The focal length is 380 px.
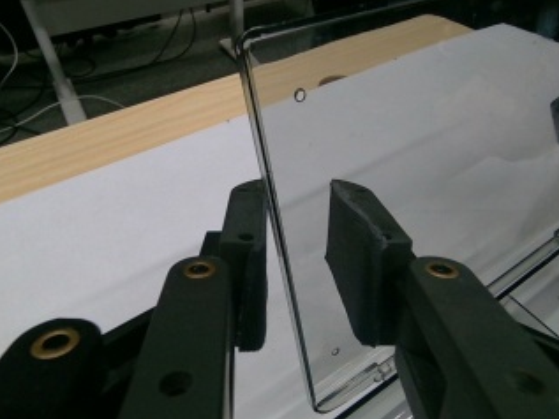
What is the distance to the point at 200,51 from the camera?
5.552ft

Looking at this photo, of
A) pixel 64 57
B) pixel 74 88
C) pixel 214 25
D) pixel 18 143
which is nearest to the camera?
pixel 18 143

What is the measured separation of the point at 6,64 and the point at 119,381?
188.0 cm

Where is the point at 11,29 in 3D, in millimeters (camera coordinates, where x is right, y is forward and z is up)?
(-979, 1364, 659)

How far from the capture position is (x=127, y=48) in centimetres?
169.6

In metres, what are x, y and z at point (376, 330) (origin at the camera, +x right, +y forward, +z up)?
(0.021, 0.084, -0.026)

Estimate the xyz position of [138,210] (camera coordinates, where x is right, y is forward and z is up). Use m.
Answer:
(-0.095, 0.255, -0.001)

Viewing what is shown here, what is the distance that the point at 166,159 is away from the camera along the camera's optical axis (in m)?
0.29

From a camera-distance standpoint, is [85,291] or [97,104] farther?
[97,104]

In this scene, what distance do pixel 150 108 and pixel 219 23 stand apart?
1.73 m

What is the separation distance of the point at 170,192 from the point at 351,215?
0.20 meters

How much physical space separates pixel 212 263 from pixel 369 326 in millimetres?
38

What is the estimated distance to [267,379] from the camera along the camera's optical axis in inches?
7.27

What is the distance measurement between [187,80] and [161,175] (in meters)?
1.39

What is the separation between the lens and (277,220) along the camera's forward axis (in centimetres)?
10.0

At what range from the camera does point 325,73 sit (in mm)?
93

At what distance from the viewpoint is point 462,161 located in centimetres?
14.5

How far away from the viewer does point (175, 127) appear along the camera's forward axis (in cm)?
35.0

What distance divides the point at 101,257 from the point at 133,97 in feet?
4.51

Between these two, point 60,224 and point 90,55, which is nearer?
point 60,224

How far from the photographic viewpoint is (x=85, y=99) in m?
1.43

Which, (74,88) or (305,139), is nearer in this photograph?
(305,139)

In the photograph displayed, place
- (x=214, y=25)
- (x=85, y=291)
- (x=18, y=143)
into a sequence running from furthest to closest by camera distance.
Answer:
(x=214, y=25) → (x=18, y=143) → (x=85, y=291)
